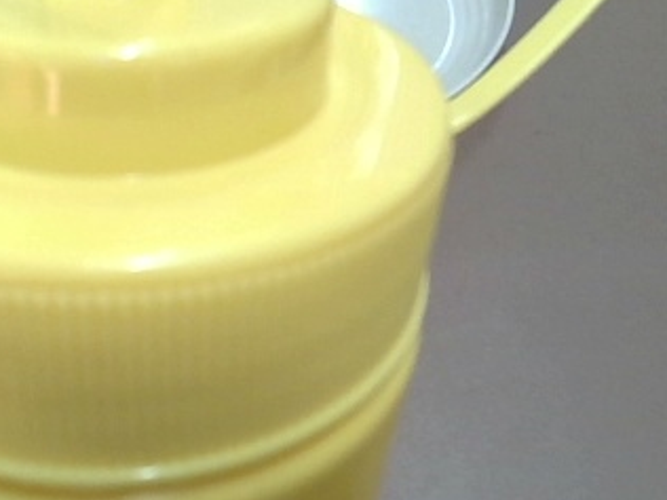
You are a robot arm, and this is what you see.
Distance (the surface at [237, 279], the surface at [644, 368])	14 inches.
range to the surface at [640, 378]	15 inches.
the surface at [478, 254] distance from lens	16 inches.
